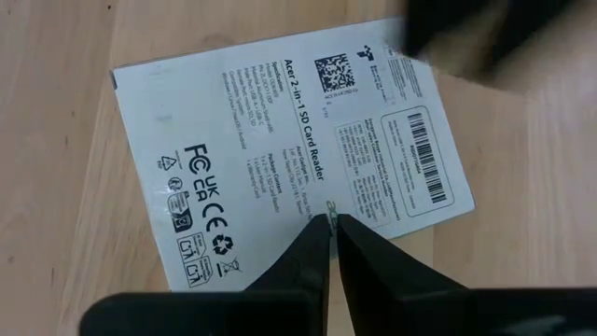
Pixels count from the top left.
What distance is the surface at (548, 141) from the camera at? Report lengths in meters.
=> 0.125 m
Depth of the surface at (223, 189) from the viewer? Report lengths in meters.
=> 0.099 m
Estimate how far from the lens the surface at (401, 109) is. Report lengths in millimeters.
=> 112 mm
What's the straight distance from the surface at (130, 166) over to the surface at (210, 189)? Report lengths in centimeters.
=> 2.7 cm
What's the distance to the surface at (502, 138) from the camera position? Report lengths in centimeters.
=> 12.2 cm
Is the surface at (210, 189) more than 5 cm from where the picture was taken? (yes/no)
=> Yes
